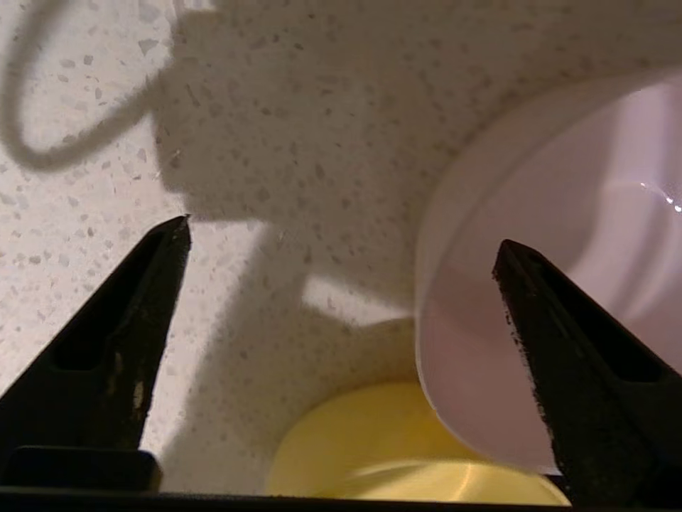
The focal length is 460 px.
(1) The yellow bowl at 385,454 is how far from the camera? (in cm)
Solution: 16.0
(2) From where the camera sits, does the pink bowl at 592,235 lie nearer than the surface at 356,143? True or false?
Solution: false
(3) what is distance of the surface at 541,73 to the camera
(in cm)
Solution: 14.5
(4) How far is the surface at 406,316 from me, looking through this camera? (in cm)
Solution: 17.9
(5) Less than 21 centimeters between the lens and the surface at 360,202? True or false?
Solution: true
